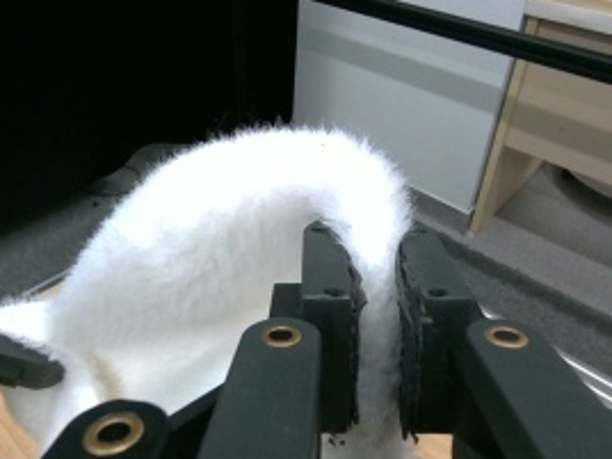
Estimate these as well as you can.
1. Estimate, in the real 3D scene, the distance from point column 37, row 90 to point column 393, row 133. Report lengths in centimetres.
101.7
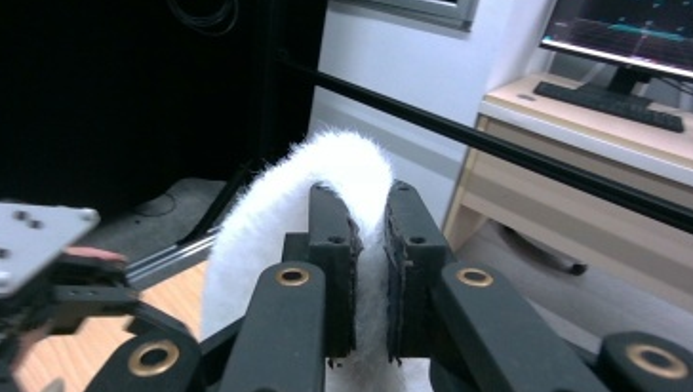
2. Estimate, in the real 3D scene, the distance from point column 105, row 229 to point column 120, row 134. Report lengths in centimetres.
41.9
